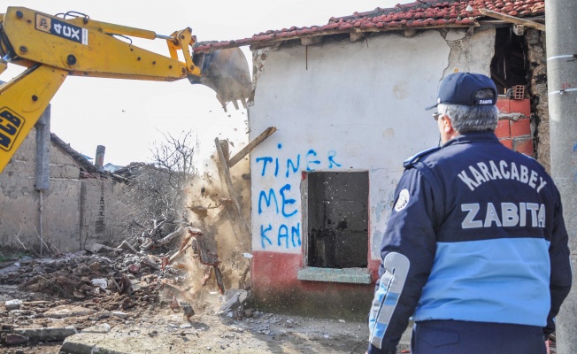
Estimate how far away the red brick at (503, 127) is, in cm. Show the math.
Endpoints: (502, 119), (502, 138)
Real span ≈ 25.7 cm
Span in pixels = 138 − 119 = 19 px
Focal length ≈ 530 px
Distance from the camera = focal length × real span / span in pixels = 530 × 25.7 / 19 = 716.9 cm
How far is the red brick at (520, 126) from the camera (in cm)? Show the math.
Endpoints: (510, 127), (530, 127)
Real span ≈ 28.3 cm
Span in pixels = 530 − 510 = 20 px
Distance from the camera = focal length × real span / span in pixels = 530 × 28.3 / 20 = 750.0 cm
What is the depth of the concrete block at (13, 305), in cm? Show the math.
Endpoints: (4, 306), (22, 303)
Real span ≈ 29.5 cm
Span in pixels = √((22 − 4)² + (306 − 303)²) = 18 px
Distance from the camera = focal length × real span / span in pixels = 530 × 29.5 / 18 = 868.6 cm
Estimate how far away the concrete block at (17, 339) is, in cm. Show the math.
Endpoints: (4, 339), (28, 339)
Real span ≈ 31.5 cm
Span in pixels = 28 − 4 = 24 px
Distance from the camera = focal length × real span / span in pixels = 530 × 31.5 / 24 = 695.6 cm
